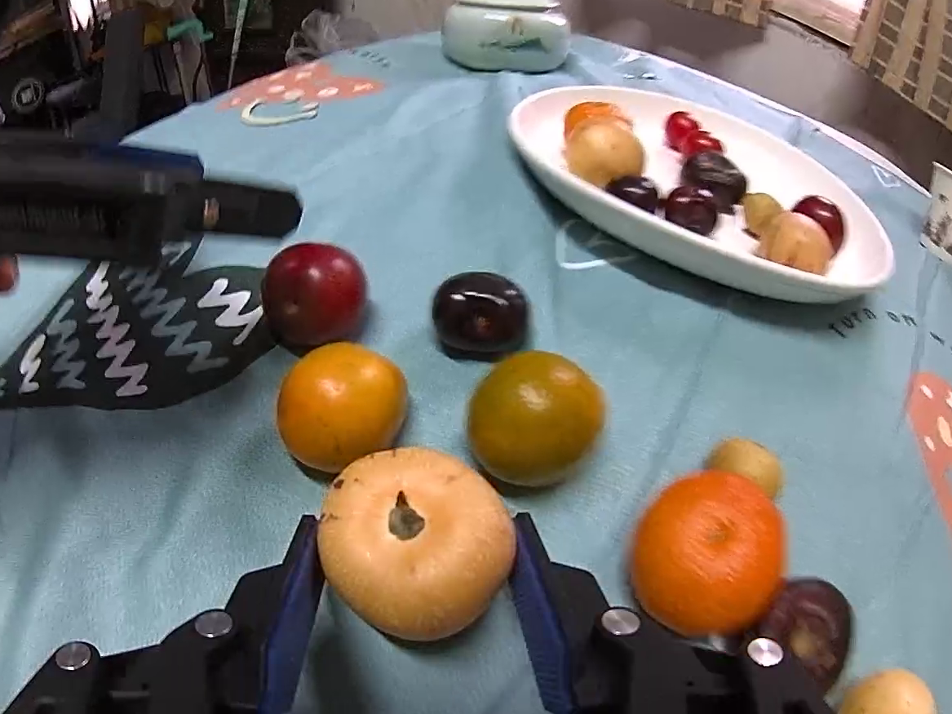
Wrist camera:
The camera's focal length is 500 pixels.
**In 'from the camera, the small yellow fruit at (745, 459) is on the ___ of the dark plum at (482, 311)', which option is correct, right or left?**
Right

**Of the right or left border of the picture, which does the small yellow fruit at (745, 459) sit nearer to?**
Right

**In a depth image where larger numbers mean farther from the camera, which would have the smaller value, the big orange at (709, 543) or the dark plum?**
The big orange

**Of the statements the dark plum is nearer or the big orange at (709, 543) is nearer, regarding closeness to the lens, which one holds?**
The big orange is nearer

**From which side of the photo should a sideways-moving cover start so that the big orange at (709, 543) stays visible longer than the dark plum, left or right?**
Left

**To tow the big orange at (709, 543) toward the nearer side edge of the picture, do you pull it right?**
Yes

